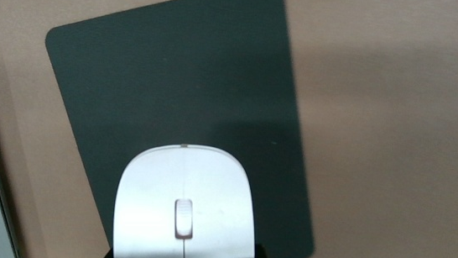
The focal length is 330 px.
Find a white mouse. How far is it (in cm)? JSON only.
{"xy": [184, 242], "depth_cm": 12.7}
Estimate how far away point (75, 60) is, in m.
0.226
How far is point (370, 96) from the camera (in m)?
0.222
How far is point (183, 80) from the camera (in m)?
0.225
